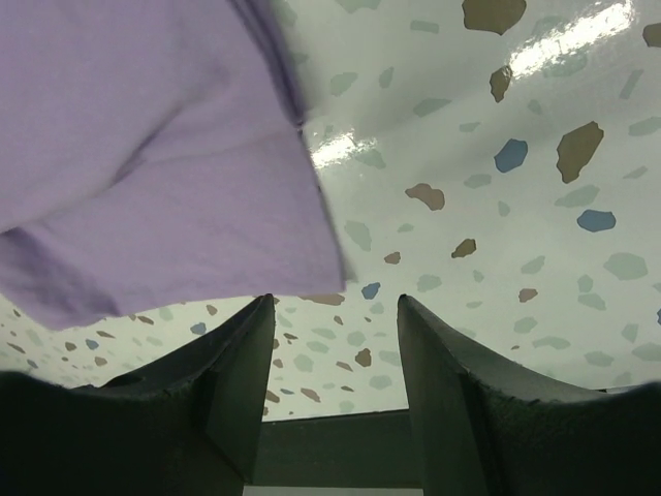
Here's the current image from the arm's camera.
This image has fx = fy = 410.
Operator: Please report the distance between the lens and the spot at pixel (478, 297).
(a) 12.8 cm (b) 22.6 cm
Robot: b
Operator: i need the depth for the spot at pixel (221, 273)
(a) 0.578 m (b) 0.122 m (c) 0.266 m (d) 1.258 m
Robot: c
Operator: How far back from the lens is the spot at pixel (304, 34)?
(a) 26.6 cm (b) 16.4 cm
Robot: b
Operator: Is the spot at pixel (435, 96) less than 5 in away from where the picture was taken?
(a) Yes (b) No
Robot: b
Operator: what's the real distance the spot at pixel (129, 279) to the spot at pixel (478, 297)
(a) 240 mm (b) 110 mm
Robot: a
